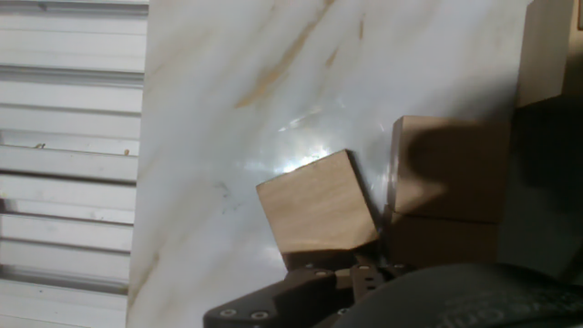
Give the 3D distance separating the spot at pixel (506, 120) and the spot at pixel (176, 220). 8.3 inches
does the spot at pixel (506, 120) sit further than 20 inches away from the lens No
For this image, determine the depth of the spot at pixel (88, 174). 10.9 inches
